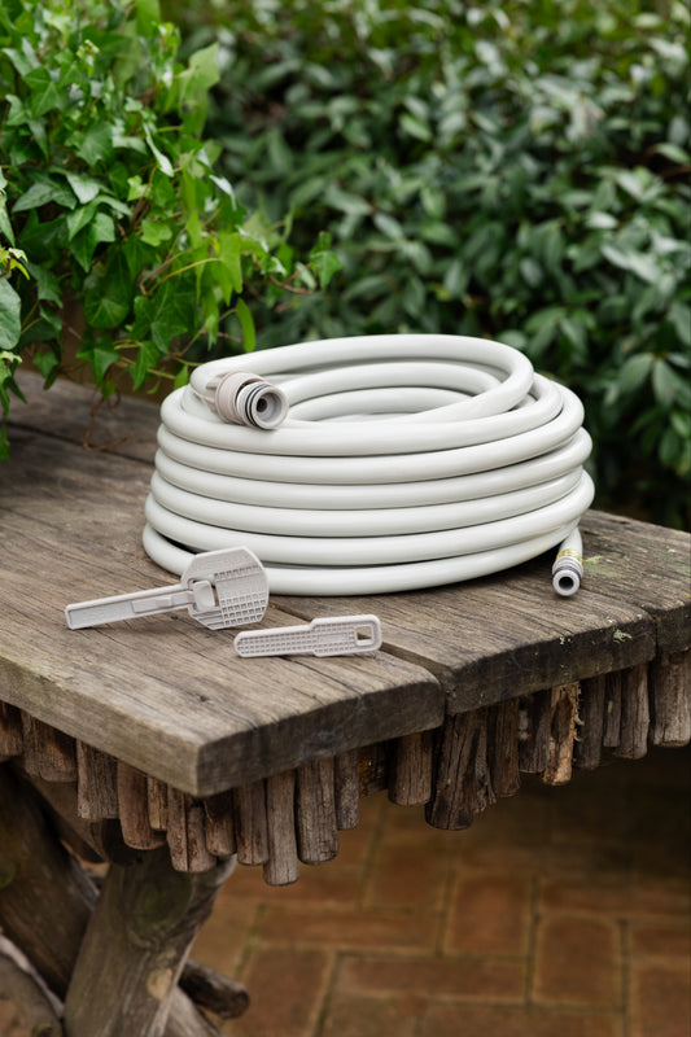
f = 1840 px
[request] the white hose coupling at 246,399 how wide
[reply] 4 cm
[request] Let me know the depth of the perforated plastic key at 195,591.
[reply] I'd say 127 cm.
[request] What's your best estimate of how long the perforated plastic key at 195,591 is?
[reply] Around 14 cm long.
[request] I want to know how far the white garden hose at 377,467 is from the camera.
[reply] About 131 cm from the camera.
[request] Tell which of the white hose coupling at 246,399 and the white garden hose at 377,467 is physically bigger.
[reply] The white garden hose, in real size.
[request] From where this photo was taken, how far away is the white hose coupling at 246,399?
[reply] Its depth is about 132 cm.
